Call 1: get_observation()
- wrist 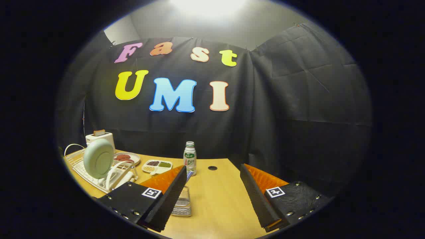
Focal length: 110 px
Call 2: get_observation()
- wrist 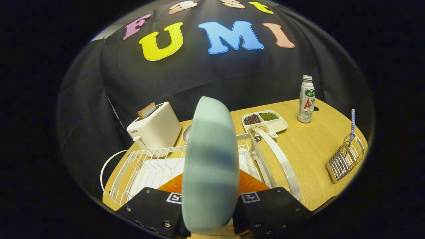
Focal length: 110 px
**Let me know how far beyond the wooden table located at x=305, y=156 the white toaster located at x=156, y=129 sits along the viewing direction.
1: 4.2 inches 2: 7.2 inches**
1: 4.2 inches

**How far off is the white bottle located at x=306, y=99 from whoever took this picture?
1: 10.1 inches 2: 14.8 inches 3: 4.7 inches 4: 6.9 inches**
1: 10.1 inches

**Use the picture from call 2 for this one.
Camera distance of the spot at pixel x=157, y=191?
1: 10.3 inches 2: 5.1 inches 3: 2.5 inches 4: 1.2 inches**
3: 2.5 inches

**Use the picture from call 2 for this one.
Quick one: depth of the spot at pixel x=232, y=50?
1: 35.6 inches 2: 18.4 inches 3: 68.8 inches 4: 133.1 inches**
2: 18.4 inches

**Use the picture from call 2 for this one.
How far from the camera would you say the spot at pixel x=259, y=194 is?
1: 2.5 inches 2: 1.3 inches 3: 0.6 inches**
1: 2.5 inches

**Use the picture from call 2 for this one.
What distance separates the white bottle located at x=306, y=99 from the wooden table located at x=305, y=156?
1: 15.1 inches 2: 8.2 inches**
2: 8.2 inches

